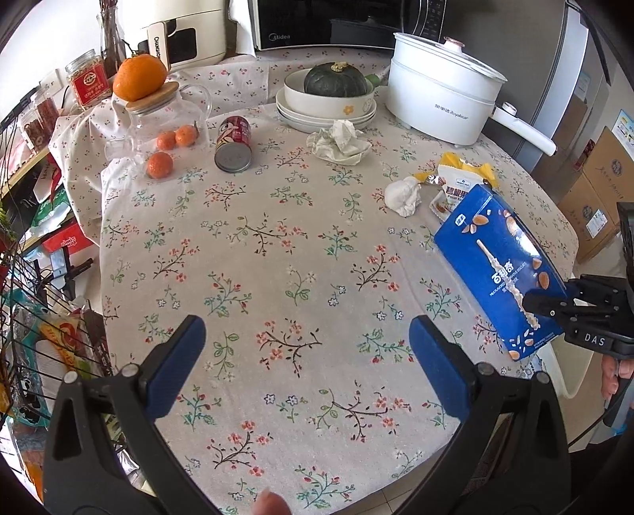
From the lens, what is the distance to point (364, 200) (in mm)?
290

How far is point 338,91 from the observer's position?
0.298 metres

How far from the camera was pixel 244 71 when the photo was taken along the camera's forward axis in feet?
1.243

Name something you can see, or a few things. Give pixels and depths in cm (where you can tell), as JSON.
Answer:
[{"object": "green squash", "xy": [335, 81], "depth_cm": 29.2}, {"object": "tipped red can", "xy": [234, 142], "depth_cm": 27.8}, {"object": "white electric pot", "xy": [440, 103], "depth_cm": 30.8}, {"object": "pecan packet", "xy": [456, 190], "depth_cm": 26.7}, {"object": "wire rack", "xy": [24, 317]}, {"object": "crumpled tissue", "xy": [402, 194], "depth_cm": 26.2}]

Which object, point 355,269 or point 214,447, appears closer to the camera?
point 214,447

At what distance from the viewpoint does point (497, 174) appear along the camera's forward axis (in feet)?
1.137

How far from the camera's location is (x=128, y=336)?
0.618ft

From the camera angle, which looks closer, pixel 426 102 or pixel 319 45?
pixel 426 102

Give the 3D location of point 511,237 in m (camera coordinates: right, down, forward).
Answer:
(0.198, -0.011, 0.173)

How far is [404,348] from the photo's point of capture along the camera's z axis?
195 mm

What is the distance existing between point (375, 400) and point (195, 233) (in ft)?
0.824

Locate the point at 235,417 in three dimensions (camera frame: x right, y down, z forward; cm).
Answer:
(-5.9, 13.9, 16.0)

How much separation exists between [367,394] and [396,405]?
29mm

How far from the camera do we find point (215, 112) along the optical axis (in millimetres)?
429

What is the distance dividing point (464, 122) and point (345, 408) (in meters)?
0.456

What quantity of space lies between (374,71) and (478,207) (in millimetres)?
474

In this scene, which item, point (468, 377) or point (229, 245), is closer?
point (468, 377)

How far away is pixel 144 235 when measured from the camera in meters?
0.256
